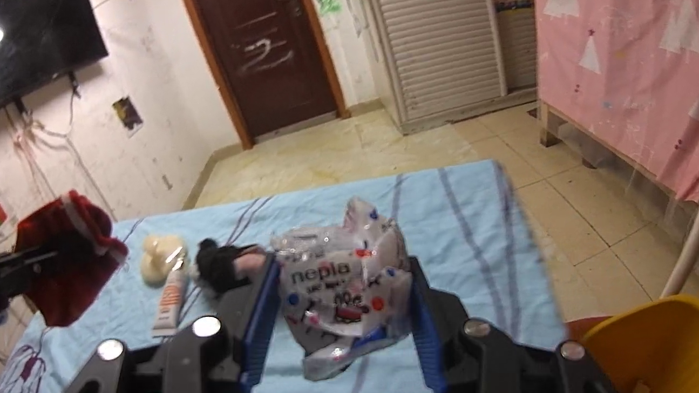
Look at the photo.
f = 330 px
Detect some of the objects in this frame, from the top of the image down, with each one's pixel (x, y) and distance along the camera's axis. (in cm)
- cream colored soft object: [161, 252], 30.6 cm
- white orange tube: [166, 322], 23.7 cm

